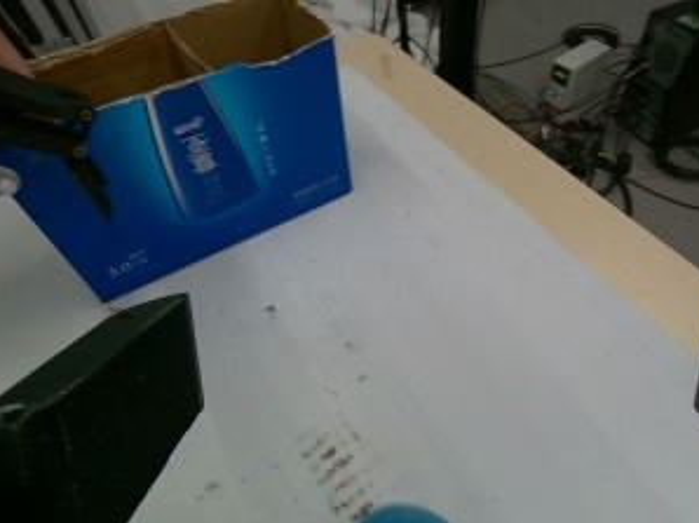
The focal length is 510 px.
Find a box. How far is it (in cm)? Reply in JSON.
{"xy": [209, 85], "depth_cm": 35.6}
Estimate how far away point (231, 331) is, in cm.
41.5
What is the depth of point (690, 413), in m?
0.357
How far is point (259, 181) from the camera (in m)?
0.436
